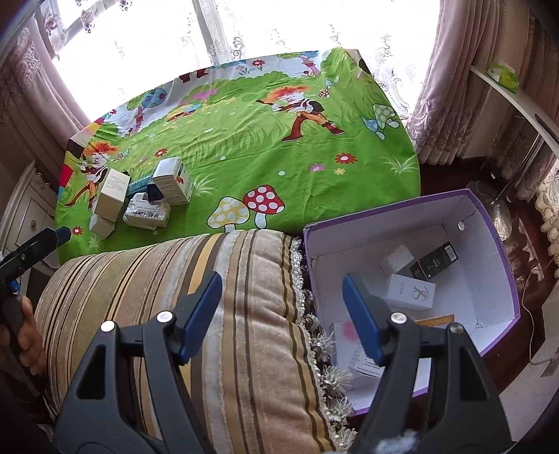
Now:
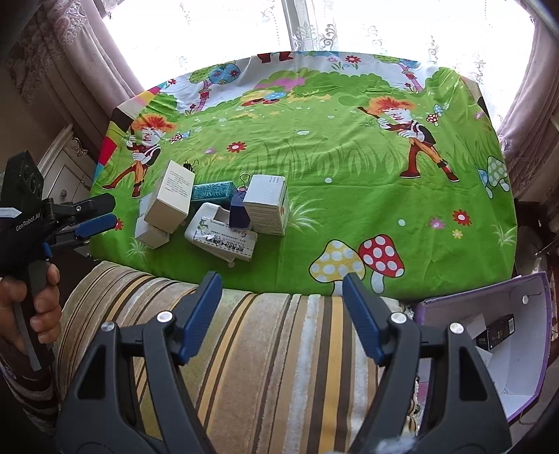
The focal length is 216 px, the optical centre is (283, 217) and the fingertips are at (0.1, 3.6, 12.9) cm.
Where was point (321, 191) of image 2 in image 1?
[217, 166]
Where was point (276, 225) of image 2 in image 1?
[179, 193]
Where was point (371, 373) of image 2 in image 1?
[232, 269]
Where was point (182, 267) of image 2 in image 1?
[122, 244]
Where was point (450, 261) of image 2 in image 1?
[334, 193]
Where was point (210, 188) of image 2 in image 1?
[139, 182]
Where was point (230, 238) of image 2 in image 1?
[149, 209]
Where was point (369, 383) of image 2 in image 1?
[229, 276]
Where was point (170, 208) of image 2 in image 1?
[110, 198]
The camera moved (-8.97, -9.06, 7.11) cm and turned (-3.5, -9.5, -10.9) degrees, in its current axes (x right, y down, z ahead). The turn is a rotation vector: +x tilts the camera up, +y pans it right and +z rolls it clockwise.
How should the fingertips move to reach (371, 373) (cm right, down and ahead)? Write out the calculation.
In image 1: (232, 269)
Lens distortion: too large to triangulate
Estimated depth: about 12.2 cm
Right of the camera: about 6.8 cm
Down from the camera: about 12.0 cm
Offset = (right, down, depth) - fingertips = (6.8, 12.0, 12.2) - (0.1, 3.6, 12.9) = (6.7, 8.4, -0.7) cm
Between the fingers? no
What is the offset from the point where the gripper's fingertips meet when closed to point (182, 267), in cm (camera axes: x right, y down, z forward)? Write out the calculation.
In image 1: (122, 244)
Lens distortion: too large to triangulate
Estimated depth: about 27.7 cm
Right of the camera: about -14.3 cm
Down from the camera: about 7.2 cm
Offset = (right, down, depth) - fingertips = (-14.3, 7.2, 27.7) - (0.1, 3.6, 12.9) = (-14.4, 3.6, 14.8) cm
Between the fingers? no
